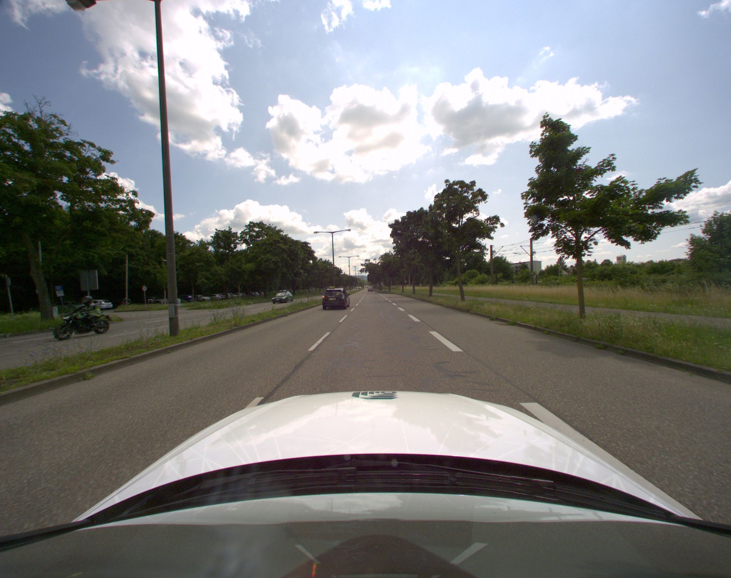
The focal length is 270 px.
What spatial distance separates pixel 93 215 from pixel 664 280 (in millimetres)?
37647

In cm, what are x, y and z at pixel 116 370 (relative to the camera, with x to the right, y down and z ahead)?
(-493, 160, 529)

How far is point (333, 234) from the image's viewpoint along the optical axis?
4151 cm

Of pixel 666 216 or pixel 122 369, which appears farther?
pixel 666 216

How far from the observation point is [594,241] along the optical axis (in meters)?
9.31

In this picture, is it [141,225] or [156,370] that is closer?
[156,370]

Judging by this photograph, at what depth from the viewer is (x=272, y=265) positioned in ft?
141

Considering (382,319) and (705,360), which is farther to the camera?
(382,319)

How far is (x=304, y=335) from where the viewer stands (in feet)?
29.7

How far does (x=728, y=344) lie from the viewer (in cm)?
516

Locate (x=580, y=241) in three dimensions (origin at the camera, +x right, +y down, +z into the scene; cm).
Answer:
(731, -157, 951)

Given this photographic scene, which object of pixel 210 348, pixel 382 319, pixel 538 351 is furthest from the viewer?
pixel 382 319

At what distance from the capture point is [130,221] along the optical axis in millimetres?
17979

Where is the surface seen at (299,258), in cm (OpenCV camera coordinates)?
(-1268, -501, 4841)

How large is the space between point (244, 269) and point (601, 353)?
38.8 m

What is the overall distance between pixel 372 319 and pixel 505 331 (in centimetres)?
604

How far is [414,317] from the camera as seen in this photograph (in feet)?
45.5

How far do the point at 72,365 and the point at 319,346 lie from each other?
4.68 metres

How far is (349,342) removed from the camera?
7.84 meters

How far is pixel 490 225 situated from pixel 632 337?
15980 mm

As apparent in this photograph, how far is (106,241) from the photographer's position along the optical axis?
1659 centimetres

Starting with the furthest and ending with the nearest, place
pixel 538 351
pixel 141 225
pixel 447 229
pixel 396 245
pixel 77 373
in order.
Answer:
pixel 396 245 > pixel 447 229 > pixel 141 225 > pixel 538 351 > pixel 77 373

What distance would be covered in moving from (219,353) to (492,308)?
12.3 meters
